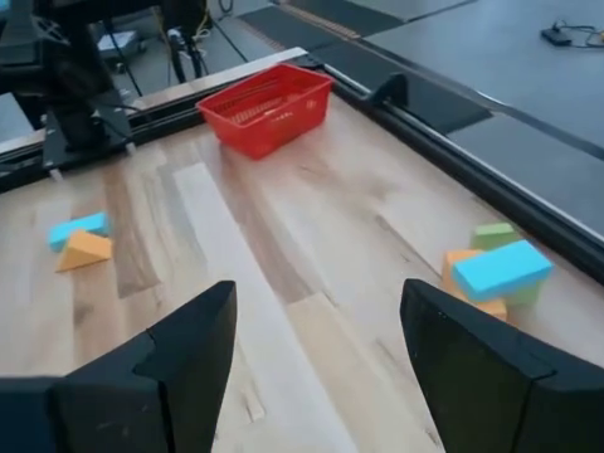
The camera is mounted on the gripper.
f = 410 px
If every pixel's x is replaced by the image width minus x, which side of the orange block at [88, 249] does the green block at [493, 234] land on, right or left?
Left
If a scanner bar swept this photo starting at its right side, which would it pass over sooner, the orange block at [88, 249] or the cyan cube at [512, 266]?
The cyan cube
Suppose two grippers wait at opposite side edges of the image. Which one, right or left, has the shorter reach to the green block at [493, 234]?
Right
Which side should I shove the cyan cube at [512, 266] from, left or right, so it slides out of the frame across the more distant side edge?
Right
